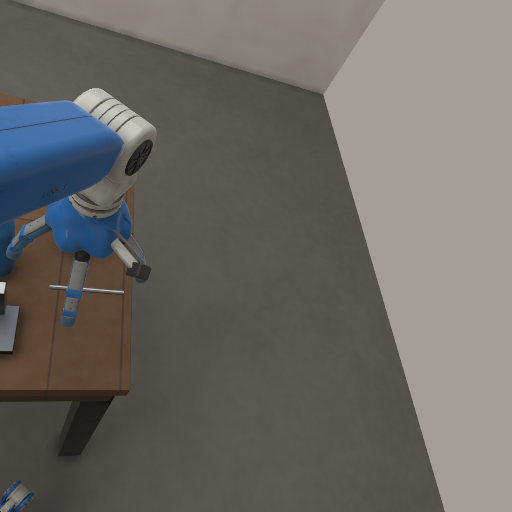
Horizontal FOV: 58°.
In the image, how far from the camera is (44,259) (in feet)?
3.452

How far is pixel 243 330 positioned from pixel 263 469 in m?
0.576

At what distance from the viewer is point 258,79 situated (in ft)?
10.443

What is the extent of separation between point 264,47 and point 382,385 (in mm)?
2209

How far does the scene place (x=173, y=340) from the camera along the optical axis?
192.3 cm

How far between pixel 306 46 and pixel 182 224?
1.624 meters

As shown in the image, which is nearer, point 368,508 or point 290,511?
point 290,511

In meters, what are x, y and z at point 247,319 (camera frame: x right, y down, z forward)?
(-0.039, 0.290, 2.124)

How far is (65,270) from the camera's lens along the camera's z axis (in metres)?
1.059

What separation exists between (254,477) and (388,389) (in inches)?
32.51

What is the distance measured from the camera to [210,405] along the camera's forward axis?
1842 millimetres

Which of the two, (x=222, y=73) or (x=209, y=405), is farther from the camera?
(x=222, y=73)

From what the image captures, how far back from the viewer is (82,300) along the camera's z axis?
1.038 metres

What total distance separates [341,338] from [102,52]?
6.844ft

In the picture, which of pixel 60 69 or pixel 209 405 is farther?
pixel 60 69

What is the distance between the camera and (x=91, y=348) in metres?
0.990

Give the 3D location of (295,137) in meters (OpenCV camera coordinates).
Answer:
(0.255, -0.766, 3.006)

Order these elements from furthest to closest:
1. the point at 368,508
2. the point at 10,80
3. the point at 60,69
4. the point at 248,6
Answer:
the point at 248,6 > the point at 60,69 > the point at 10,80 > the point at 368,508

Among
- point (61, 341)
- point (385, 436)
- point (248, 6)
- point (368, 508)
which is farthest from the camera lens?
point (248, 6)

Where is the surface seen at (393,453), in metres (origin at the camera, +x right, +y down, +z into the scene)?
(0.611, 0.878, 2.066)

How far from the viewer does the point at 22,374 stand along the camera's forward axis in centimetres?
91.0

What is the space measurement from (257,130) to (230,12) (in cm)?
71.5

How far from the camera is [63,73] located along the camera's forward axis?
2.467m
